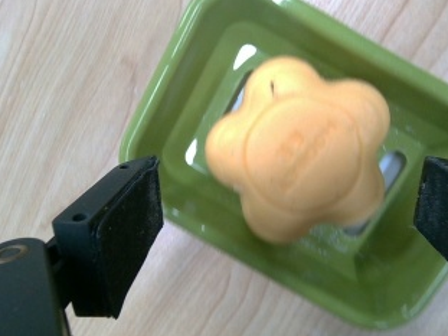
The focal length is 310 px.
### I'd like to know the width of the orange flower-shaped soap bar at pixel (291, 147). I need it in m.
0.060 m.

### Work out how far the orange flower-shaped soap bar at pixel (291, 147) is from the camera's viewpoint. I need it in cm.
9.9 cm.

